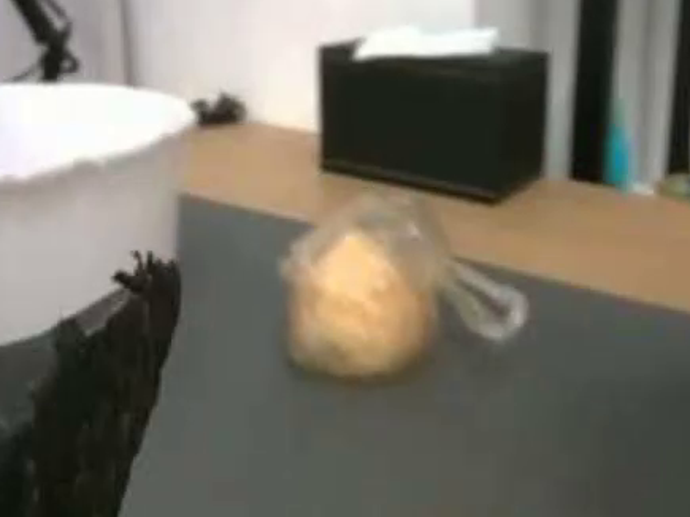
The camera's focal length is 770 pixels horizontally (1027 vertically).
Input: Distance from camera to the point at (x=446, y=172): does it exceed 1000mm?
Output: No.
Input: Distance from camera to the point at (x=226, y=224): does it exceed 300mm?
Output: Yes.
Input: Distance from camera to the point at (x=533, y=300): does it exceed 1000mm?
Output: No.
Input: Distance from camera to the point at (x=606, y=154): does it exceed 700mm?
Output: Yes.
Input: Distance from camera to the point at (x=430, y=333): does it exceed 360mm?
Output: Yes.
Input: Distance from camera to the point at (x=294, y=373): does it exceed 190mm?
Output: Yes.
